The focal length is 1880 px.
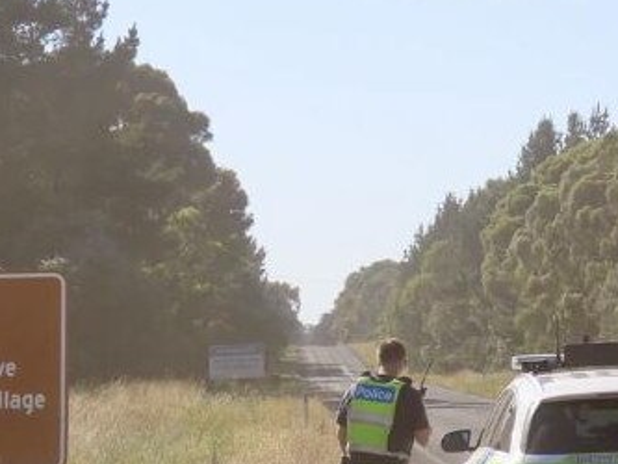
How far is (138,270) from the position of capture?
61.6 m

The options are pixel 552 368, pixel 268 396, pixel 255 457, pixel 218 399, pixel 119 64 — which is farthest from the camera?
pixel 119 64

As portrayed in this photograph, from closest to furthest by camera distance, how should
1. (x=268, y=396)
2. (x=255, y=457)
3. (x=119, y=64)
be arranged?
(x=255, y=457)
(x=268, y=396)
(x=119, y=64)

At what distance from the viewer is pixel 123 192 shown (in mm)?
63571

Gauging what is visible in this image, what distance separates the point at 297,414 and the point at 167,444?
15426mm

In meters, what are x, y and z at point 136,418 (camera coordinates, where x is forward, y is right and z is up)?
(35.28, -3.25, -3.51)

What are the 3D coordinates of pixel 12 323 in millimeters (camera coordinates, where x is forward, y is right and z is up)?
(13751, -2177, -673)

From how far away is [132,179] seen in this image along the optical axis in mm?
63873

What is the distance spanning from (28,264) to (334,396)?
18.9 metres

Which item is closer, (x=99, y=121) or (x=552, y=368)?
(x=552, y=368)

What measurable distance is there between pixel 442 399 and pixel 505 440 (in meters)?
65.8

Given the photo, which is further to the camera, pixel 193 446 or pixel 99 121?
pixel 99 121

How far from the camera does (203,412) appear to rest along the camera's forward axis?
40.8 meters

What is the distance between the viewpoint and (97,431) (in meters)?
27.1

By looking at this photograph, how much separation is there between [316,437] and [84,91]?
110 feet

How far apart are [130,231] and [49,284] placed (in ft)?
167

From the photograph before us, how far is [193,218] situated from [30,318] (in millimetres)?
62288

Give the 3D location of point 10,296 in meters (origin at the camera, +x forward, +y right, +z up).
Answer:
(13.78, -2.19, -0.47)

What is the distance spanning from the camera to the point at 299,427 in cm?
3612

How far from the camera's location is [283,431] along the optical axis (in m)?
33.3

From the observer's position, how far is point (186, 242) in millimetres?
75165

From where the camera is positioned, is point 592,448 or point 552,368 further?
point 552,368

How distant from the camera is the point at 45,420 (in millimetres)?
13588
